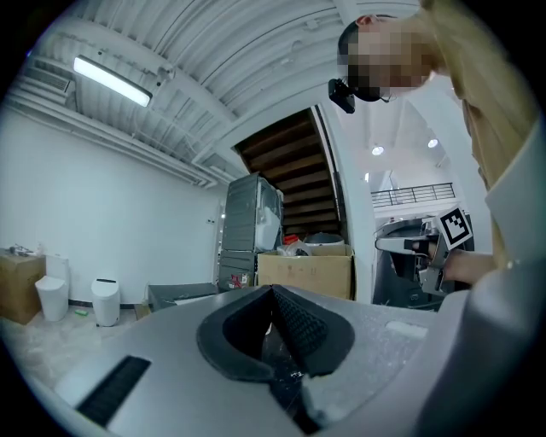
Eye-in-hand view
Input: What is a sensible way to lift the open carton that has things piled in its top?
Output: Support it from underneath, keeping it level.
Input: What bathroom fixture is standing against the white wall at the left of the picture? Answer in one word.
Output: Toilet
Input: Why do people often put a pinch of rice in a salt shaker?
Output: To absorb moisture and prevent clumping.
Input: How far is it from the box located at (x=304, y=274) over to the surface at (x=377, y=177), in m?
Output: ~6.28 meters
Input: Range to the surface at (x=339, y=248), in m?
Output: ~1.04 meters
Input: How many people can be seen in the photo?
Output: There is one person in view.
